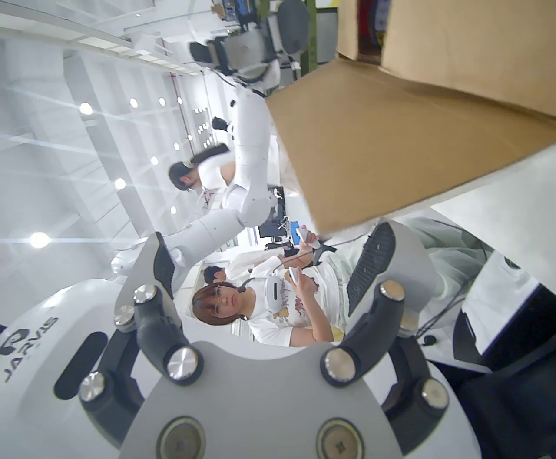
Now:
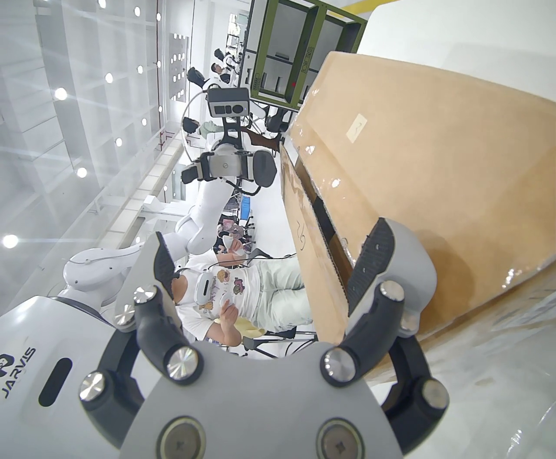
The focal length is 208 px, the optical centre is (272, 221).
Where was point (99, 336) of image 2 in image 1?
hidden
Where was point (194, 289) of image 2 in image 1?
[263, 297]
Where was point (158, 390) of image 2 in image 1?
on the gripper
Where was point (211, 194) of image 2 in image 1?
[249, 144]
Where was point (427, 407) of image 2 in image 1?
on the gripper
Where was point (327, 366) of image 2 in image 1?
on the gripper
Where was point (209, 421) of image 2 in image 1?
on the gripper
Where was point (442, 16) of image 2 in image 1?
out of view
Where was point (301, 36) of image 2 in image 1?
hidden
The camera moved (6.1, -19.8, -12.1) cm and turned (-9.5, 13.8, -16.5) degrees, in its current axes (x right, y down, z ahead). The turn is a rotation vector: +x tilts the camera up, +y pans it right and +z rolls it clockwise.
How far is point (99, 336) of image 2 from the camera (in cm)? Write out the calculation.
Same point in image 1: hidden, so can't triangulate
Depth ≈ 35.9 cm
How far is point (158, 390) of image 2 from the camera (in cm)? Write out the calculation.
Same point in image 1: it moves with the camera, so can't triangulate
Depth ≈ 4.9 cm
